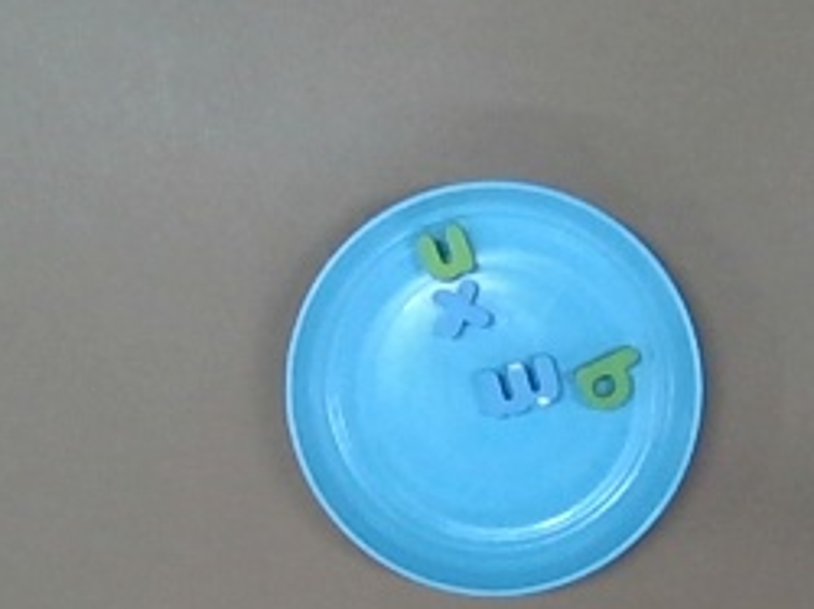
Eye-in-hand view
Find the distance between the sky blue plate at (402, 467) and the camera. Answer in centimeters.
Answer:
63.3 centimeters
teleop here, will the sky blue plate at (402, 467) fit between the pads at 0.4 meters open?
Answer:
yes
